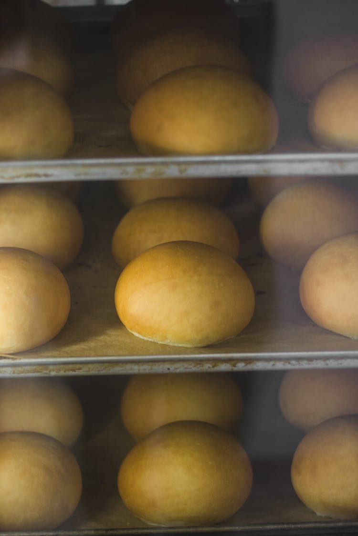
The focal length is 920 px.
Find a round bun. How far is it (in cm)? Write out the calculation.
Position in the image: (204, 114)
Edge pixels: (131, 115), (277, 114)
Span in the image = √((277 − 131)² + (115 − 114)²) = 146 px
Actual span ≈ 10.5 cm
Distance from the camera = focal length × actual span ÷ span in the image = 920 × 10.5 ÷ 146 = 66.2 cm
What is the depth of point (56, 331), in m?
0.68
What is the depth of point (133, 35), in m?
0.79
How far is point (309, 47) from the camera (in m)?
0.77
